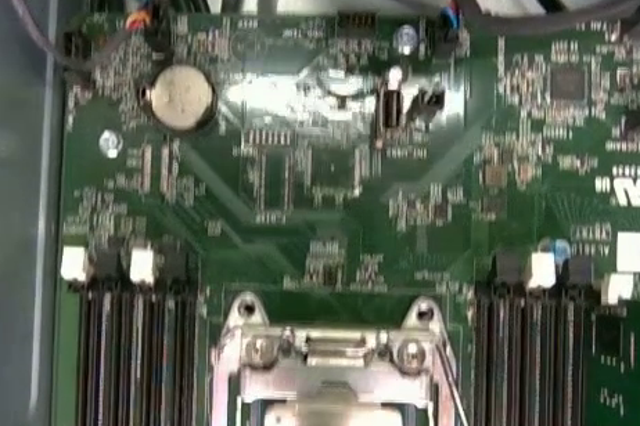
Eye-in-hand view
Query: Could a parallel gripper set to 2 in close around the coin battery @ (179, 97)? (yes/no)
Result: yes
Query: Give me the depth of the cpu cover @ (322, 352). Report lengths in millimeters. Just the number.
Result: 168
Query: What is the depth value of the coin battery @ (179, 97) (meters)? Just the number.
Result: 0.172
